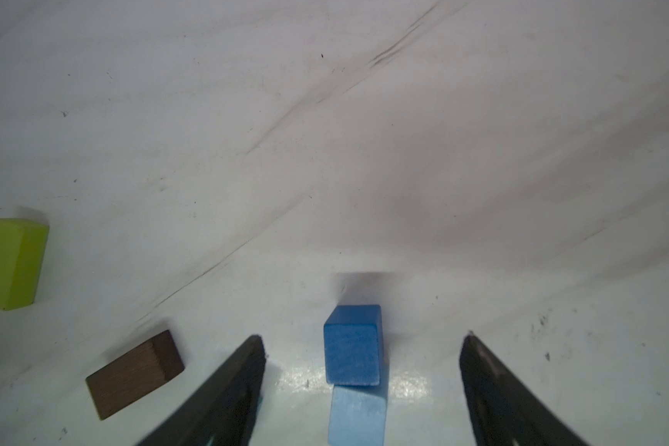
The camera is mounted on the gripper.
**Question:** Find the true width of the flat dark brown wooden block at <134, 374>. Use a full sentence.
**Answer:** The width across the flat dark brown wooden block at <134, 374> works out to 30mm.

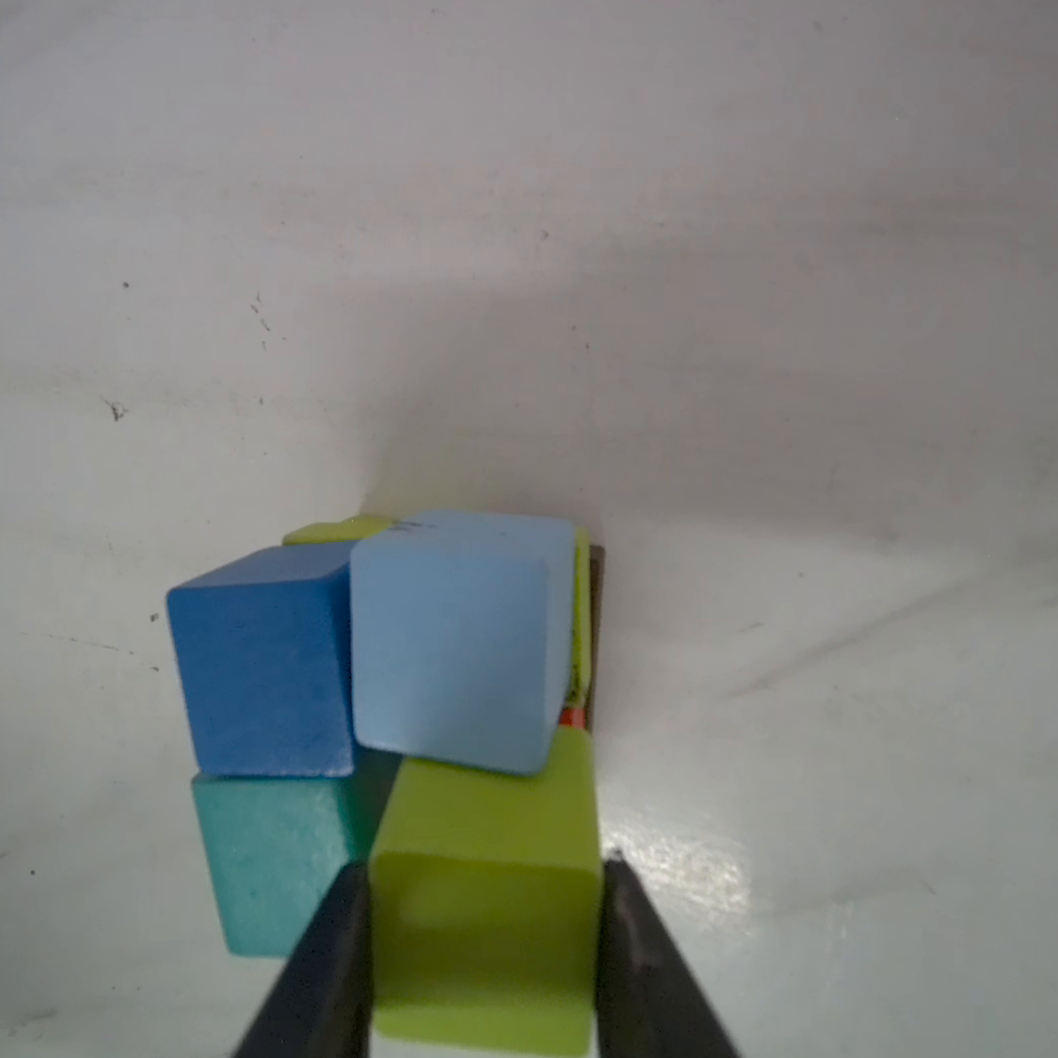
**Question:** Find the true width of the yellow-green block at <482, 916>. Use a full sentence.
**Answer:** The width across the yellow-green block at <482, 916> works out to 29mm.

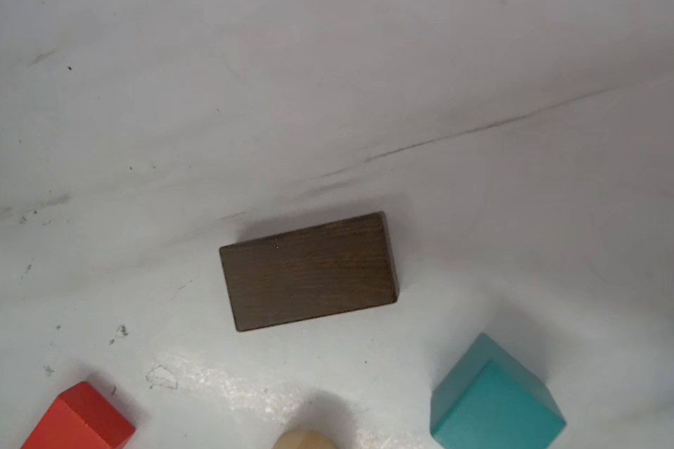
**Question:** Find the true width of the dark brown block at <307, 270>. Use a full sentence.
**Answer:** The width across the dark brown block at <307, 270> works out to 30mm.

